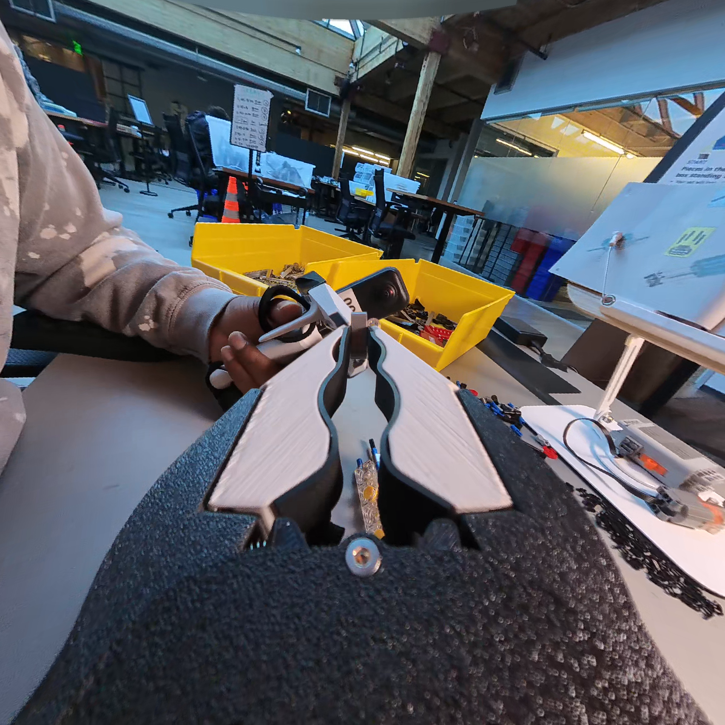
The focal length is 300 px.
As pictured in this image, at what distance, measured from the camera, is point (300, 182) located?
2.635 meters

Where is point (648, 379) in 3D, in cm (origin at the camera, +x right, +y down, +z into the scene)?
(194.4, 11.4, 207.0)

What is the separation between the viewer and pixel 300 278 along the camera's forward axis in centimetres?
23.5

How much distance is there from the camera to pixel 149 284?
30.2 cm

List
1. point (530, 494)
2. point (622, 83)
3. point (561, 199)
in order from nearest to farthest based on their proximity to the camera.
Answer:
1. point (530, 494)
2. point (622, 83)
3. point (561, 199)

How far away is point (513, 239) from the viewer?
16.348ft

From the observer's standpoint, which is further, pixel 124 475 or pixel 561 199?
pixel 561 199

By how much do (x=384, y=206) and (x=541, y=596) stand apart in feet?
12.329

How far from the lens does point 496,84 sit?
188.72 inches

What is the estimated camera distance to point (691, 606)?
0.219m

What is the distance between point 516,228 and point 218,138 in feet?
14.345

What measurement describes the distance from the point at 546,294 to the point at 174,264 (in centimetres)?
538.0

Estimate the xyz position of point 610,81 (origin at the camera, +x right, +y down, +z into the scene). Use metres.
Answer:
(2.803, -3.175, 3.440)

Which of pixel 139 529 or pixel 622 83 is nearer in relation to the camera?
pixel 139 529

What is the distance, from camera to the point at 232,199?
242.3 centimetres

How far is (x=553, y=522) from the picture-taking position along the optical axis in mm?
61

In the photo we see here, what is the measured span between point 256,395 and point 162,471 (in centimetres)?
17.9

